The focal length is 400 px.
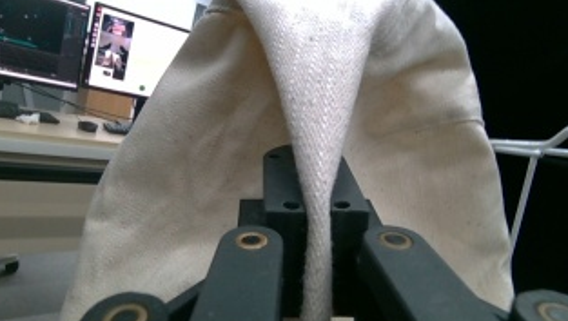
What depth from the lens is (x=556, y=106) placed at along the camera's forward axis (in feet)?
3.599

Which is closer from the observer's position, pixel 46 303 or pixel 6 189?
pixel 6 189

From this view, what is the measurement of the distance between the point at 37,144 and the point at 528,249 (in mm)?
1496

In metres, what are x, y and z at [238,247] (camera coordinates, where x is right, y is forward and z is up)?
(-0.008, 0.071, -0.016)

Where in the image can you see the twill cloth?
(329,111)

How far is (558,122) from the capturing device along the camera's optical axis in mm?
1095

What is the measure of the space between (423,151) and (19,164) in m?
1.090

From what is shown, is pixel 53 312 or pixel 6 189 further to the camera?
pixel 53 312

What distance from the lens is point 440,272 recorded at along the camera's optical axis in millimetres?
65

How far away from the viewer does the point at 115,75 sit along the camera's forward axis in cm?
175.0

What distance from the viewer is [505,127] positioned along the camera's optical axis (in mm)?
1209

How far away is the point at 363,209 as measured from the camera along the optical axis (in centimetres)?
8.5

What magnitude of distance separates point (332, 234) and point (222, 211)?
3.08 inches

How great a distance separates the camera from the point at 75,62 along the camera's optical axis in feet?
5.327

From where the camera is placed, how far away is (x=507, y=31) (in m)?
1.203

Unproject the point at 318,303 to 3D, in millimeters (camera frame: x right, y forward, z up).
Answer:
(7, 83, -30)

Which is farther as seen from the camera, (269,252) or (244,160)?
(244,160)

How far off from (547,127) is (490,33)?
0.338 metres
